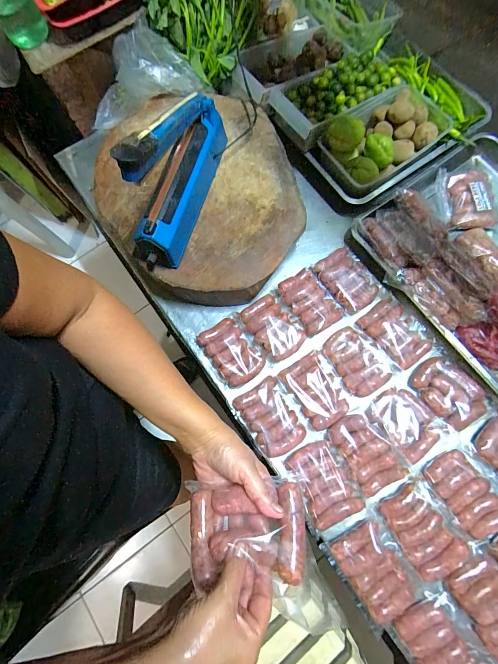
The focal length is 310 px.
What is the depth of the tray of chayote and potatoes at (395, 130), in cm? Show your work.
Edges: (327, 181), (427, 100)
Physical size ≈ 26.7 cm
Size in the image = √((427 − 327)² + (181 − 100)²) = 129 px
Depth = focal length × physical size ÷ size in the image = 310 × 26.7 ÷ 129 = 64.2 cm
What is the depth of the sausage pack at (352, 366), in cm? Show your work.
Edges: (335, 332), (376, 390)
Physical size ≈ 13.7 cm
Size in the image = √((376 − 335)² + (390 − 332)²) = 71 px
Depth = focal length × physical size ÷ size in the image = 310 × 13.7 ÷ 71 = 59.8 cm
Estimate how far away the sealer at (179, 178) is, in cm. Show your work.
Edges: (202, 94), (138, 258)
Physical size ≈ 29.2 cm
Size in the image = √((202 − 138)² + (258 − 94)²) = 176 px
Depth = focal length × physical size ÷ size in the image = 310 × 29.2 ÷ 176 = 51.4 cm
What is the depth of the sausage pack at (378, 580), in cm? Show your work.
Edges: (347, 531), (403, 613)
Physical size ≈ 16.1 cm
Size in the image = √((403 − 347)² + (613 − 531)²) = 99 px
Depth = focal length × physical size ÷ size in the image = 310 × 16.1 ÷ 99 = 50.4 cm
